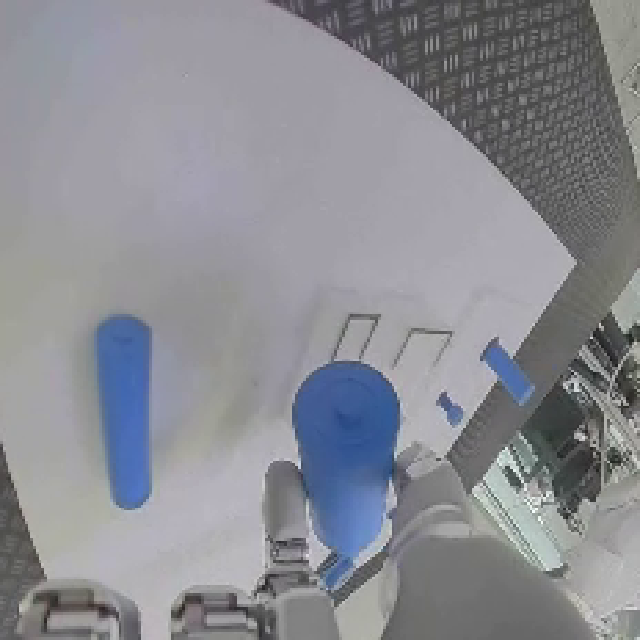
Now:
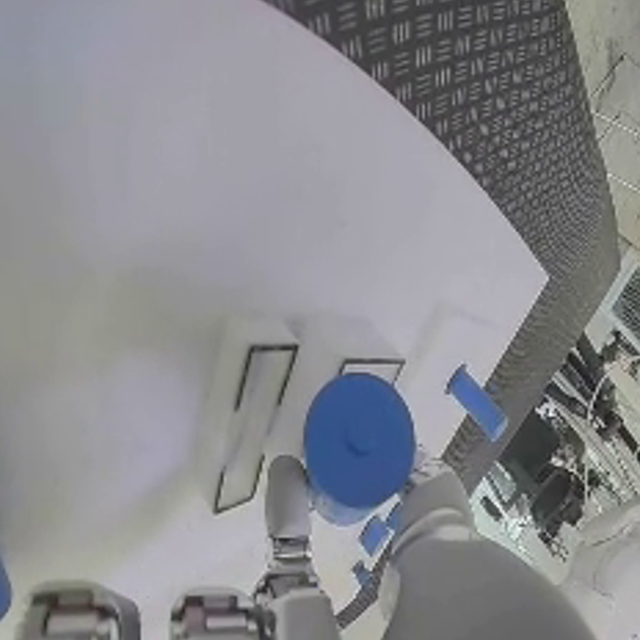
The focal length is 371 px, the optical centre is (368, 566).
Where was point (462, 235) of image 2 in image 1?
[501, 230]
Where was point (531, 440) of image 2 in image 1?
[554, 413]
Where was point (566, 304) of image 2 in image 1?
[593, 286]
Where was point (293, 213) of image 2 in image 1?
[381, 217]
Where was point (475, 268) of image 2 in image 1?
[511, 256]
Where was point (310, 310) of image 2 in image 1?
[384, 288]
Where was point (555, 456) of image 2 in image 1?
[579, 431]
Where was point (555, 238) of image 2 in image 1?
[581, 225]
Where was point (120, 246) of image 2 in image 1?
[266, 233]
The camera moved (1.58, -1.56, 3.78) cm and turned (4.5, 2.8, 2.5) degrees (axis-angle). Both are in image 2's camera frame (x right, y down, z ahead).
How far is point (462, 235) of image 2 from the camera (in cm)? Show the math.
Match in image 1: (501, 230)
Lens distortion: too large to triangulate
Depth by eye ≈ 14.6 cm
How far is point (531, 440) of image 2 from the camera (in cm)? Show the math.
Match in image 1: (554, 413)
Lens distortion: too large to triangulate
Depth by eye ≈ 168.0 cm
